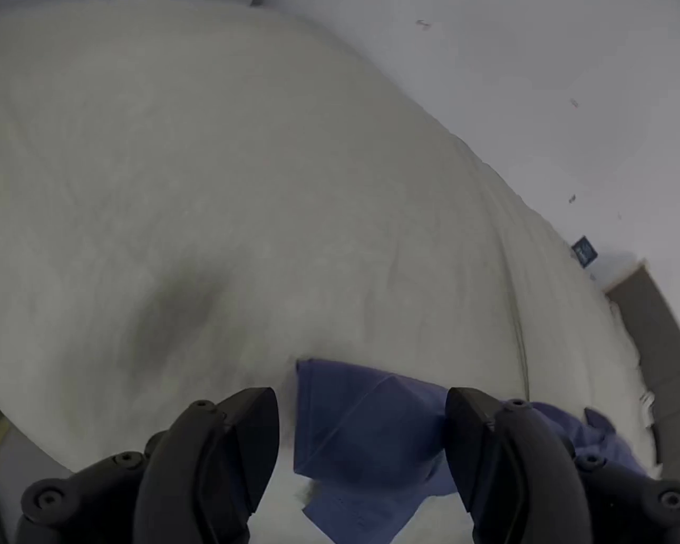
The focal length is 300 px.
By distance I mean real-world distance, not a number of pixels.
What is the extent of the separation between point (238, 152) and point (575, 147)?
4.368 ft

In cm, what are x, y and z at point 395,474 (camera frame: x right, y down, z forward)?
(2.0, 8.1, 10.1)

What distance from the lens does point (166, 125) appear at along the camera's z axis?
20.0 centimetres

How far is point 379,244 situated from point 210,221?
149 millimetres

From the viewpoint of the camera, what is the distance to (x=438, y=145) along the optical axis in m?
0.61

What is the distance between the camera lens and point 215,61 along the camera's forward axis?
11.65 inches

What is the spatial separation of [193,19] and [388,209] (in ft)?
1.51

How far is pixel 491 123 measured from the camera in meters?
0.99

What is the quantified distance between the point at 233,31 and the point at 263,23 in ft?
0.56

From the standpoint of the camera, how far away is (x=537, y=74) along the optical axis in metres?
0.80

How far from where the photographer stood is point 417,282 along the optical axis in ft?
0.89

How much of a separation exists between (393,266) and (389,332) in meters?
0.07

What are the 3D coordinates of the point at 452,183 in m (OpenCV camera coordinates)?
(0.200, -0.159, 0.495)

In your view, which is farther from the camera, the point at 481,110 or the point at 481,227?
the point at 481,110

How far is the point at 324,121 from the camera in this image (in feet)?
1.14

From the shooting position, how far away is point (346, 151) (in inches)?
13.13

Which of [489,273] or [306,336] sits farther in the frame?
[489,273]

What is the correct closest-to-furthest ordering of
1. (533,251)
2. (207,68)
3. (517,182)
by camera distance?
(207,68), (533,251), (517,182)

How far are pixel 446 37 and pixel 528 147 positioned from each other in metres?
0.56

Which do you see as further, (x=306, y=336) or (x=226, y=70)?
(x=226, y=70)

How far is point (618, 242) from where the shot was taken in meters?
1.07

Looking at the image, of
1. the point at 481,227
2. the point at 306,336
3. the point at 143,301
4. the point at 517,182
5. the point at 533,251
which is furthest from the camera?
the point at 517,182

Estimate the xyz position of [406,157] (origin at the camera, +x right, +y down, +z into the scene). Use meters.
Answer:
(0.100, -0.177, 0.431)
